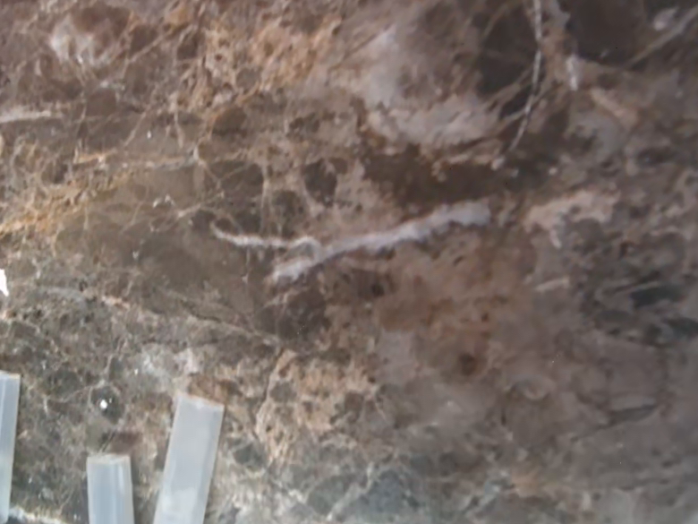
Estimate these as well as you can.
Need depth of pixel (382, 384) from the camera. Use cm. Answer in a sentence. The camera sees pixel (382, 384) at a depth of 14.0 cm.
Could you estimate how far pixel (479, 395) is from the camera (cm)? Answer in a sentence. The distance from the camera to pixel (479, 395) is 13.7 cm.
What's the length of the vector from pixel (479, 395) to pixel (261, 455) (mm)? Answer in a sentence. The actual distance between pixel (479, 395) and pixel (261, 455) is close to 51 mm.
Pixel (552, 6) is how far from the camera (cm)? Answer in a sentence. The z-distance from the camera to pixel (552, 6) is 13.5 cm.
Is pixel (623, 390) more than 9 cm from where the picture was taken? Yes.
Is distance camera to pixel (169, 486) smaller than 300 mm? Yes.
